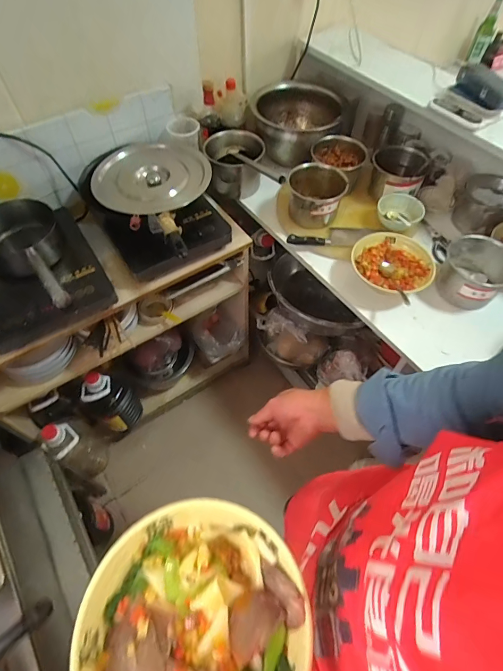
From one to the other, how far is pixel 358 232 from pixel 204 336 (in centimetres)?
62.5

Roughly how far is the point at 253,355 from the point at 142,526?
1144mm

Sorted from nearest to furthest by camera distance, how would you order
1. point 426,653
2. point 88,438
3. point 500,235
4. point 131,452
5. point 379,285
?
point 426,653 → point 379,285 → point 500,235 → point 88,438 → point 131,452

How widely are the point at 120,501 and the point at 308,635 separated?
1163 mm

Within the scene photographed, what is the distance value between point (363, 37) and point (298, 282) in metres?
0.648

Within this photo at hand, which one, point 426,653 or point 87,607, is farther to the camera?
point 87,607

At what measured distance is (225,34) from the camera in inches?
39.43

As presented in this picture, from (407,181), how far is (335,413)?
720 millimetres

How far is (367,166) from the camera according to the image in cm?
104.8

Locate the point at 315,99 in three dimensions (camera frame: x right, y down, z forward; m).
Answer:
(0.195, -0.726, 1.143)

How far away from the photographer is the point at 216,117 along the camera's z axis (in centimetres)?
103.5

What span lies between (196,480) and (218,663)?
117.0 centimetres

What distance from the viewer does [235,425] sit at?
59.63 inches

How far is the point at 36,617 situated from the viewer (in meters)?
0.518

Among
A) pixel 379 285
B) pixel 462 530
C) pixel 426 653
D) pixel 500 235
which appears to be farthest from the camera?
pixel 500 235

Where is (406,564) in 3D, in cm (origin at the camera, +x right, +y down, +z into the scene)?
(11.4, 16.9, 27.4)

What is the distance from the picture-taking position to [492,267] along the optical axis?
870 mm

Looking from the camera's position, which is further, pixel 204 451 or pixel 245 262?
pixel 204 451

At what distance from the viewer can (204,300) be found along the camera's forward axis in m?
1.176

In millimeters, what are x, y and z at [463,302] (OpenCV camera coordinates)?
(493, -76, 866)

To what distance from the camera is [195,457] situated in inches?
56.96

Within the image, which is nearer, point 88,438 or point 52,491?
point 52,491

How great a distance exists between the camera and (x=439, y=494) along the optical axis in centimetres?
29.9
